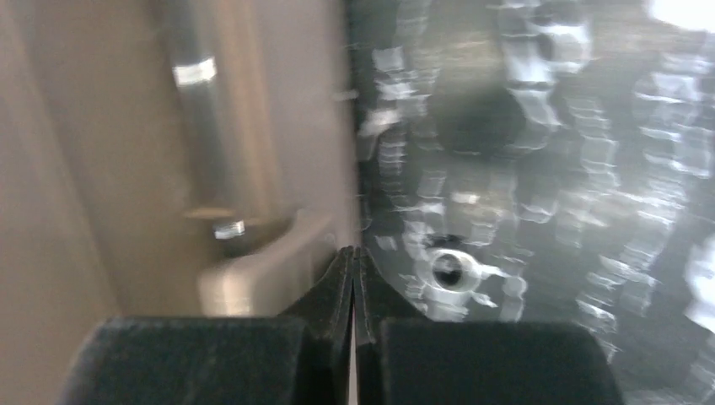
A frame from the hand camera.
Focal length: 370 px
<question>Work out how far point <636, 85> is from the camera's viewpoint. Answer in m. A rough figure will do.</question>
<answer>It's 0.16 m away.</answer>
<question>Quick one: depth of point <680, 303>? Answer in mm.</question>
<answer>Approximately 187 mm.</answer>
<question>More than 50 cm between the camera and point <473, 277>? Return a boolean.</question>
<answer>false</answer>
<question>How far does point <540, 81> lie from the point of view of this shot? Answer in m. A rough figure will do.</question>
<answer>Roughly 0.17 m from the viewpoint.</answer>
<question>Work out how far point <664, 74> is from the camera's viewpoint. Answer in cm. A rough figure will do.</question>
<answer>15 cm from the camera.</answer>
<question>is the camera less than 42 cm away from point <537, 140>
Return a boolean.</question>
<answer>true</answer>
